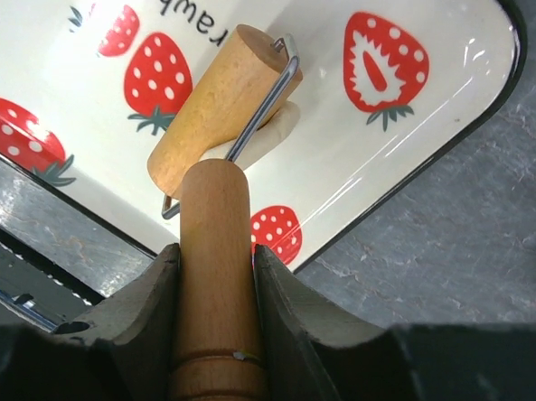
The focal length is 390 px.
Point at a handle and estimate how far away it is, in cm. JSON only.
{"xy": [218, 379], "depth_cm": 9.8}
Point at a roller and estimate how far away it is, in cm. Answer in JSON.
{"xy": [248, 65], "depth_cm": 17.0}
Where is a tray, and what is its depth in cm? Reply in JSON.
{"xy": [58, 72], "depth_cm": 25.4}
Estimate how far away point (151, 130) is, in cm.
26.7
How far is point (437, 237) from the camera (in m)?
0.280
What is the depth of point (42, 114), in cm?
27.2
